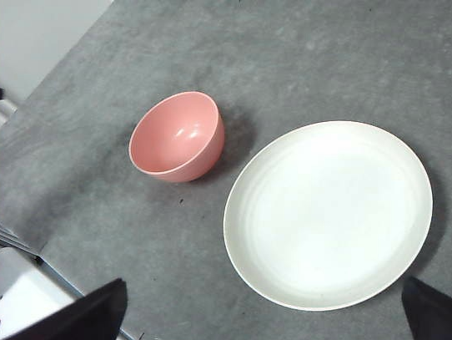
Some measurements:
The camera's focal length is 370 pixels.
Exceeds 8 centimetres in width: the plate?
a) No
b) Yes
b) Yes
Roughly how far is the bowl at (176, 136) from the plate at (328, 213) in the actual scene?
a) 8.4 centimetres
b) 24.0 centimetres
c) 14.2 centimetres
d) 4.9 centimetres
b) 24.0 centimetres
Could you figure out which of the bowl and the plate is farther away?
a) the bowl
b) the plate
a) the bowl
